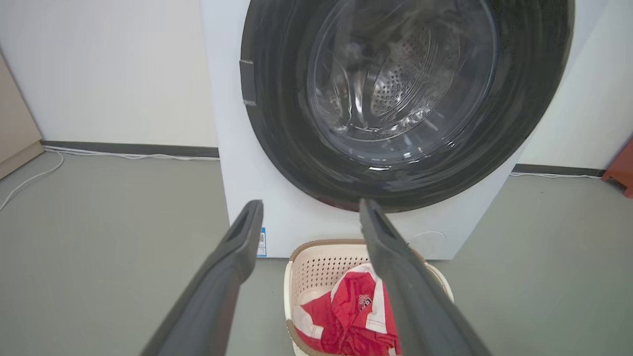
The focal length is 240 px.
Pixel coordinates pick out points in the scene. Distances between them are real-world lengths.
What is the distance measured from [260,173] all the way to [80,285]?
530 mm

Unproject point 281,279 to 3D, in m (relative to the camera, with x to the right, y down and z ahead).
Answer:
(-0.089, 0.241, 0.640)

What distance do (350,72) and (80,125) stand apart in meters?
1.188

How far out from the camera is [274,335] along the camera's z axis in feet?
1.735

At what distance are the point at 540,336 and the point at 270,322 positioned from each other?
66.8cm

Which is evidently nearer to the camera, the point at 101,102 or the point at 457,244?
the point at 457,244

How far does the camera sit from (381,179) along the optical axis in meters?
0.495

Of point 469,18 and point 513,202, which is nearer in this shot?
point 469,18

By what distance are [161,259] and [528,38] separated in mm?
906

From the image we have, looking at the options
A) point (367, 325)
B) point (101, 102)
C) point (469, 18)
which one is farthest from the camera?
point (101, 102)

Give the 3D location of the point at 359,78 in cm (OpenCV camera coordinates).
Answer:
(7.9, -19.6, 43.4)

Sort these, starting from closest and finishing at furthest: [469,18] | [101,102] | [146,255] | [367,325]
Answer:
[469,18]
[367,325]
[146,255]
[101,102]

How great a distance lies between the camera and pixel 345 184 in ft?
1.628

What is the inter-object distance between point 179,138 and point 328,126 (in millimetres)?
843

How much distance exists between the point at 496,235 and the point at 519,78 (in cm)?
66.8

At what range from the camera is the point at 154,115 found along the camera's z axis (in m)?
0.976

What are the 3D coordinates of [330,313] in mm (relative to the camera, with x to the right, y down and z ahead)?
(33, 274, 524)

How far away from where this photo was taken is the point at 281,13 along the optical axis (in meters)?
0.329

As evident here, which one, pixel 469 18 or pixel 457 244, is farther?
pixel 457 244

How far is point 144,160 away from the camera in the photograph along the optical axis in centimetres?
100.6

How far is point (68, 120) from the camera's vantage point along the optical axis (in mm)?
970

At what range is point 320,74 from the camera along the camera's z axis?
1.354 ft

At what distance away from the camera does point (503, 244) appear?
0.830 meters
